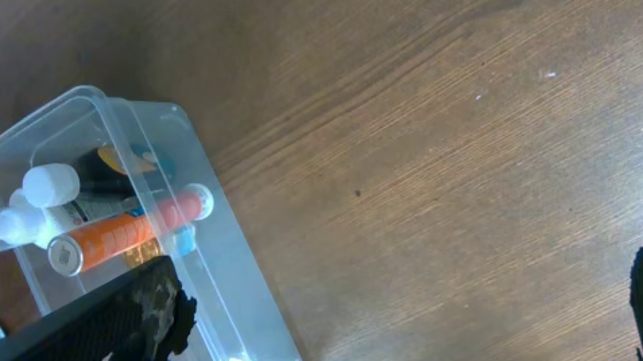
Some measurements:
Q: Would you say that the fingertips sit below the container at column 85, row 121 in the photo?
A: yes
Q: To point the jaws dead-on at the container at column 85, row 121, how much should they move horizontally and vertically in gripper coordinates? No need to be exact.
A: left: 10 inches; down: 3 inches
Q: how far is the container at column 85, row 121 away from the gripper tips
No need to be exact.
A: 14 inches
